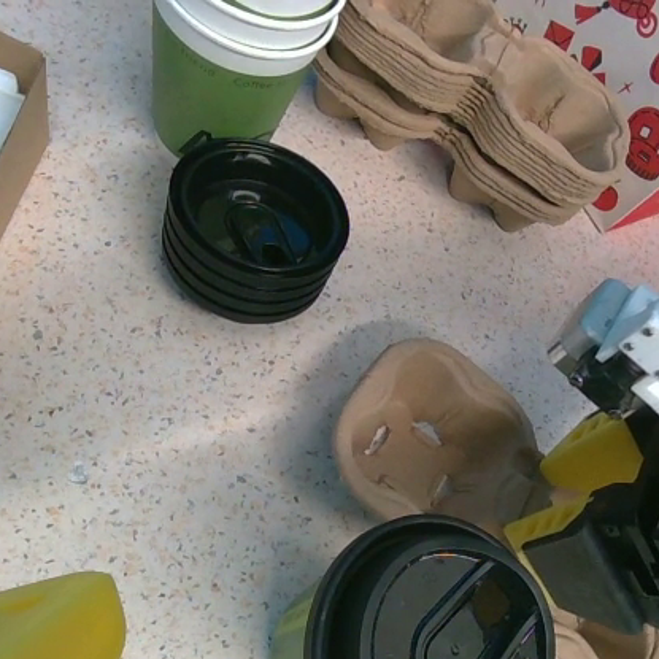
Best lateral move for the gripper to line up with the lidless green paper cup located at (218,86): left.
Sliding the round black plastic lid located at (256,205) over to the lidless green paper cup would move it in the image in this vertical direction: up.
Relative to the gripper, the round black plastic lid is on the left.
